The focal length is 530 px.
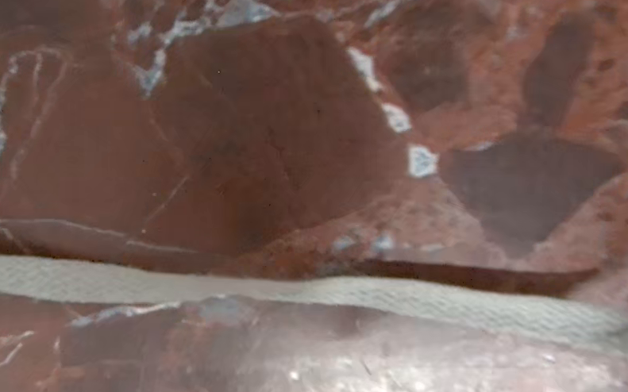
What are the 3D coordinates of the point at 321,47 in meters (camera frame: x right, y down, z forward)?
(0.001, -0.026, 0.101)

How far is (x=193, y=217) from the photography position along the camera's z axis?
10.9 cm

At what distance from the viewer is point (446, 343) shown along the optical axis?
120 mm

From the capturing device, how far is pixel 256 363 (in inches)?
4.70

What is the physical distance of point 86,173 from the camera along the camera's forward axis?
0.344 feet

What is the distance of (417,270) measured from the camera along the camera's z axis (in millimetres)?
116

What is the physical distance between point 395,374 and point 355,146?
0.049 metres

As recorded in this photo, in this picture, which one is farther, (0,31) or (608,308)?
(608,308)

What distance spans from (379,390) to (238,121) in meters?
0.063

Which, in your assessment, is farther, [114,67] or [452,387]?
[452,387]

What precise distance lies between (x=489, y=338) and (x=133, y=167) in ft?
0.268

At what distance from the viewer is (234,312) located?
116mm

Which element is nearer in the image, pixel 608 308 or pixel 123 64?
pixel 123 64

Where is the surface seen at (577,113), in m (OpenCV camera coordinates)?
(0.048, -0.015, 0.108)

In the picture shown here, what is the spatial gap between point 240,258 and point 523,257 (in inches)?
2.25

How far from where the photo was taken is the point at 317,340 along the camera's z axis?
11.8 centimetres

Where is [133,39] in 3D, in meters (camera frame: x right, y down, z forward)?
(-0.035, -0.028, 0.098)

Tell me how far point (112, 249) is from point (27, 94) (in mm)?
35

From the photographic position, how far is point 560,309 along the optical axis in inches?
4.63

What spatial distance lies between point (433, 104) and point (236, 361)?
0.066 metres

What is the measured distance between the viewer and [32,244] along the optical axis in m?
0.108
